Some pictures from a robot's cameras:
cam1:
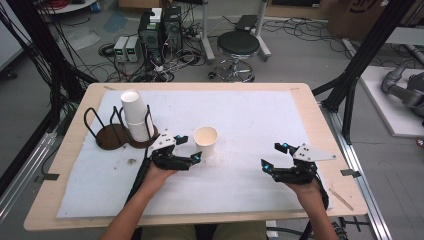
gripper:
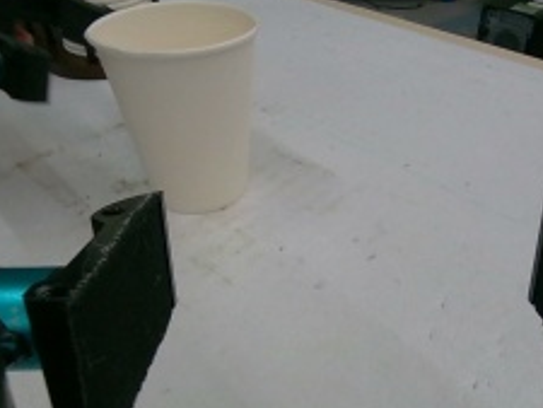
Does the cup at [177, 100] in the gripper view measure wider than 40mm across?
yes

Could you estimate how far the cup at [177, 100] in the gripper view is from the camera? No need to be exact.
around 232mm

